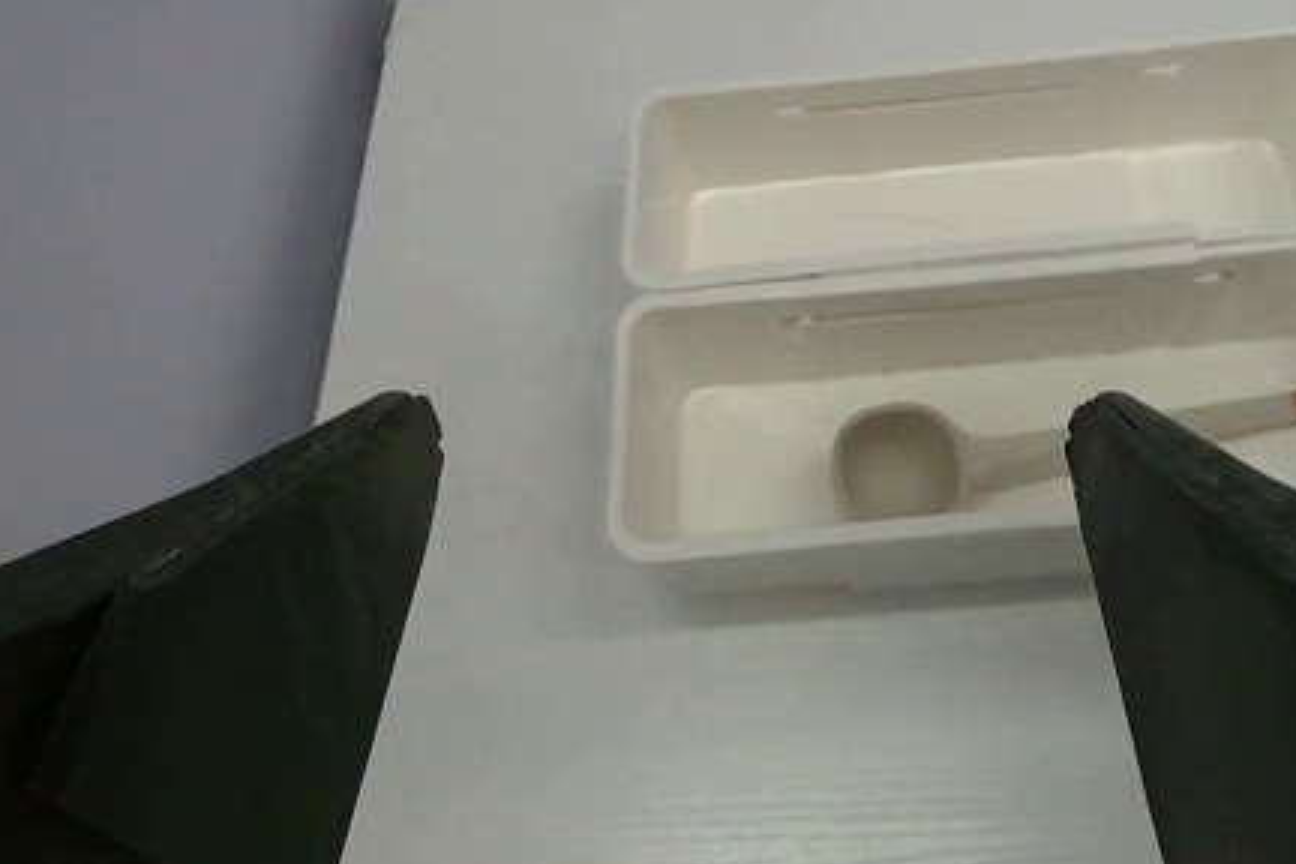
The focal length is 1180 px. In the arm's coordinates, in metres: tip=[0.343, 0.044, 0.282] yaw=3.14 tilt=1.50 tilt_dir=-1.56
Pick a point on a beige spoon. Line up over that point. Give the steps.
Beige spoon: at (901, 457)
Spot straight below the gripper: (915, 814)
Offset right in the image ~ 0.003 m
Offset up in the image ~ 0.119 m
Image right, in the arm's axes = (cos(yaw), sin(yaw)) = (cos(3.14), sin(3.14)) = (-1.000, 0.002)
Image up, in the arm's axes = (-sin(yaw), cos(yaw)) = (-0.002, -1.000)
Move = offset right * image right + offset up * image up = 0.003 * (-1.000, 0.002) + 0.119 * (-0.002, -1.000) = (-0.003, -0.119) m
New position = tip + move = (0.343, 0.044) + (-0.003, -0.119) = (0.340, -0.075) m
Length of the move = sqrt((-0.003)**2 + (-0.119)**2) = 0.119 m
Lined up before moving (within 0.02 m)? 0.119 >= 0.02, so no
